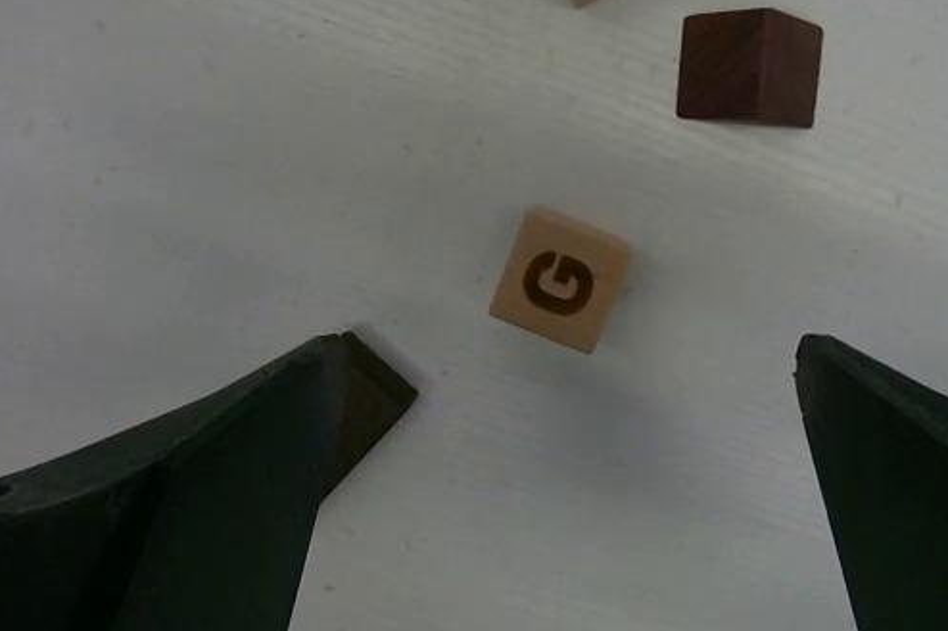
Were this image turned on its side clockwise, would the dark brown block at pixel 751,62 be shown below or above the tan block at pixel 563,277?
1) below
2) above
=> 1
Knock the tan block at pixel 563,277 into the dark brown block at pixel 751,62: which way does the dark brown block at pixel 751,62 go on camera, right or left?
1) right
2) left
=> 1
